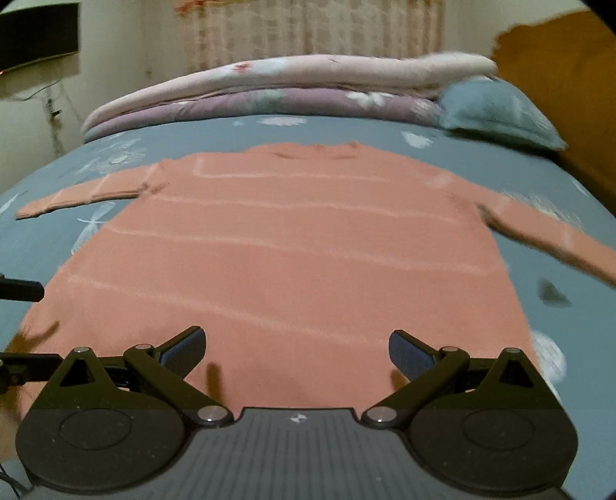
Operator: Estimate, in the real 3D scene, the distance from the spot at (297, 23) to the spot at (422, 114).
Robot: 72.5 inches
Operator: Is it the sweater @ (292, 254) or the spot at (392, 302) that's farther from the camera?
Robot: the sweater @ (292, 254)
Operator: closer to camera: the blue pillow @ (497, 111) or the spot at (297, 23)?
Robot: the blue pillow @ (497, 111)
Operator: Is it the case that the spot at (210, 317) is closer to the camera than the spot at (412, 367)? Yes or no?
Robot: no
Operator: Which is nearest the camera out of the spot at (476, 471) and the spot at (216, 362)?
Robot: the spot at (476, 471)
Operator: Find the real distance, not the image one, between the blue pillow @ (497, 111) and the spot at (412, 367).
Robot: 34.9 inches
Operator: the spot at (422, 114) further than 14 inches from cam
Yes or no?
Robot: yes
